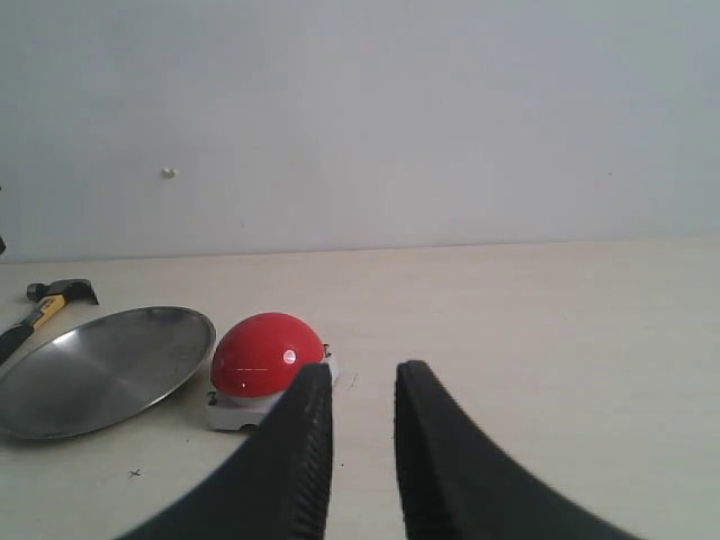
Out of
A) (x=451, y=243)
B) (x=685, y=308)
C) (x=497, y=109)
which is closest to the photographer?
(x=685, y=308)

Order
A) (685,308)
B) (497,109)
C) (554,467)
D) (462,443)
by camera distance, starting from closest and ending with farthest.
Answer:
(462,443), (554,467), (685,308), (497,109)

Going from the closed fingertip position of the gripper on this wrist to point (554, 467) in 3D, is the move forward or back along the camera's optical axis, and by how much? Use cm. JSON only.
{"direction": "forward", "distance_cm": 24.7}

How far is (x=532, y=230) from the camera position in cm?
67.1

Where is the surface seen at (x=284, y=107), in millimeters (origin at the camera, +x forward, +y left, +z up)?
(659, 88, 169)

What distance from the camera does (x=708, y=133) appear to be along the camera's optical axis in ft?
1.901

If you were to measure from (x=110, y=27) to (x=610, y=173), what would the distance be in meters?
0.595

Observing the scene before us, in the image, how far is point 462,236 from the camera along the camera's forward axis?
69.4cm

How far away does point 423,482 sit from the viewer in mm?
86

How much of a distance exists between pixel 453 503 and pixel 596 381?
0.415 metres

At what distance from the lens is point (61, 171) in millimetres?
770

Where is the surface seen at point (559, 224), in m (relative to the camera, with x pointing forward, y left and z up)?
(0.660, -0.239, 0.030)

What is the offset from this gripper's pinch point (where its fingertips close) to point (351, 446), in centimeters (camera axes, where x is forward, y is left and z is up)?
(28.7, 0.7, -11.0)

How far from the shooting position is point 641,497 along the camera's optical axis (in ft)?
1.107

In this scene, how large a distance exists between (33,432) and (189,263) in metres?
0.336

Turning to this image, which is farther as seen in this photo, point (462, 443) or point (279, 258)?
point (279, 258)

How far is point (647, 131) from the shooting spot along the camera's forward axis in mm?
591

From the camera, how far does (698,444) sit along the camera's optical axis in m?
0.368

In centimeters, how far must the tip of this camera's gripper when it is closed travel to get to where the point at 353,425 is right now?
32.3

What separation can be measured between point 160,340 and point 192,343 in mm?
49

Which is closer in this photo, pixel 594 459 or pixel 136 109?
pixel 594 459

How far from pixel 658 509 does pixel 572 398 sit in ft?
0.340

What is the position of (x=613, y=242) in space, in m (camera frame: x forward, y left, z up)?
(0.649, -0.296, 0.009)

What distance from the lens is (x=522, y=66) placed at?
0.585 meters

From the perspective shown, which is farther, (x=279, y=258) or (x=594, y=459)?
(x=279, y=258)

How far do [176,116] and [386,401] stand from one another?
0.453 m

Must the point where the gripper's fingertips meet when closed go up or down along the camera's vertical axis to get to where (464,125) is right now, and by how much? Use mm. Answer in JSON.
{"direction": "up", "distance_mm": 174}
